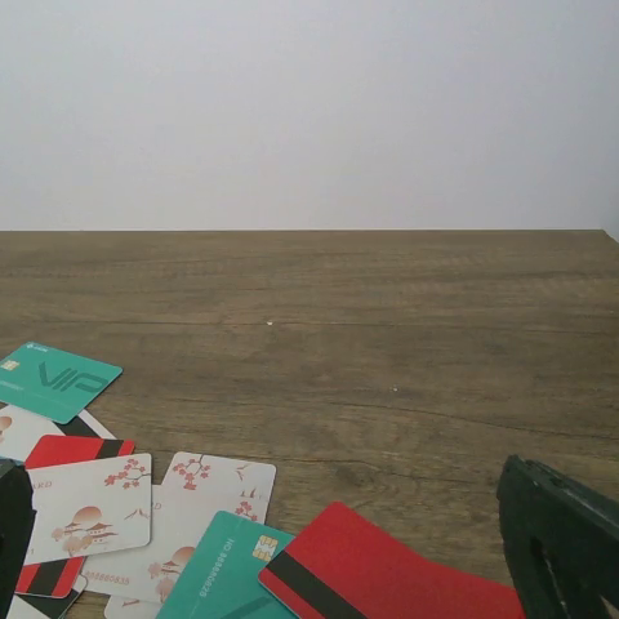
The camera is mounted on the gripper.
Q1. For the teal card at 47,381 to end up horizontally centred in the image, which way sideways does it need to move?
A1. right

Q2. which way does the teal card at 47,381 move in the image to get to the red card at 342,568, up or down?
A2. down

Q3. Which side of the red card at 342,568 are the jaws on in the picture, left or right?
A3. left

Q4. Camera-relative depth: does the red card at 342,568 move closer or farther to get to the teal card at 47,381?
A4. farther

